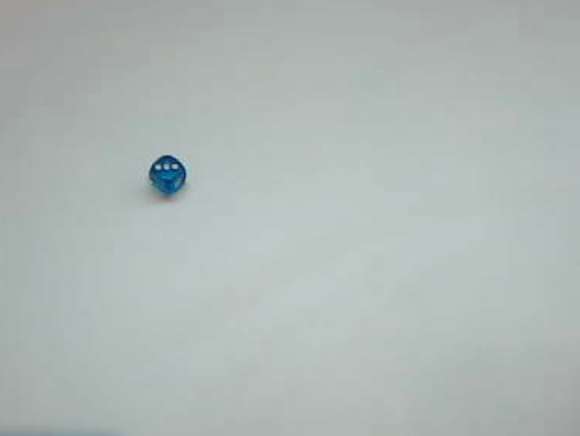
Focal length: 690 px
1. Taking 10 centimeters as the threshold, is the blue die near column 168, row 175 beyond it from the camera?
Yes
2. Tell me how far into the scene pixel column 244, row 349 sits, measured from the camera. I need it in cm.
About 26.0 centimeters.
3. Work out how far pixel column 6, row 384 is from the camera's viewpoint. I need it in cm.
Estimated at 24.4 centimeters.
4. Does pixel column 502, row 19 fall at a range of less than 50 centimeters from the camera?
Yes
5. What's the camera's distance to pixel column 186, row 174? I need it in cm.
I'd say 29.5 centimeters.
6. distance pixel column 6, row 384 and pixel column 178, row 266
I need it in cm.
roughly 7.5 centimeters
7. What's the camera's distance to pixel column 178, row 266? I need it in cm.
Maybe 27.4 centimeters.
